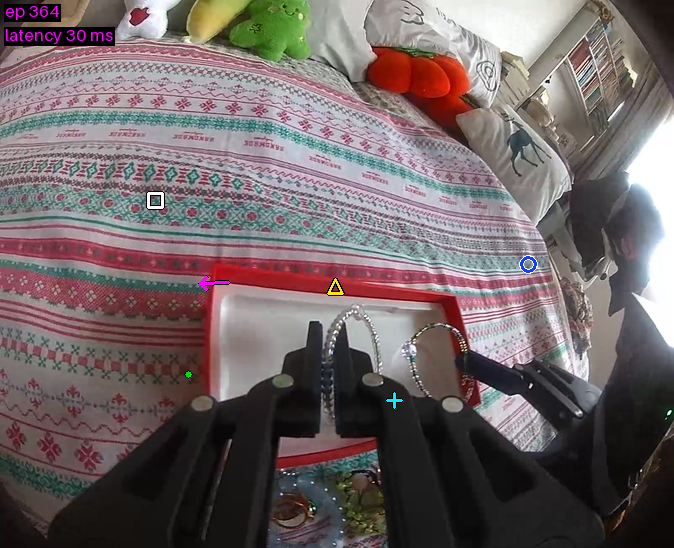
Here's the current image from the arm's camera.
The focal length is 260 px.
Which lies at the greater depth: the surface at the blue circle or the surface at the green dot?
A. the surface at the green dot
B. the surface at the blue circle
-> B
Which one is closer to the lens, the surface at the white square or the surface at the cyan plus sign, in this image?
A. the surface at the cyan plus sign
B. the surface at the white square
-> A
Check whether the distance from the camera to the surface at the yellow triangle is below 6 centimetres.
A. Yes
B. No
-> B
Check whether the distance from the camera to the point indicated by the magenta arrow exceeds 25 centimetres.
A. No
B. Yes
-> A
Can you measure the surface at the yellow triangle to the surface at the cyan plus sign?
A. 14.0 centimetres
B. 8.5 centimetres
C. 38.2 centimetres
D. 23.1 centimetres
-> B
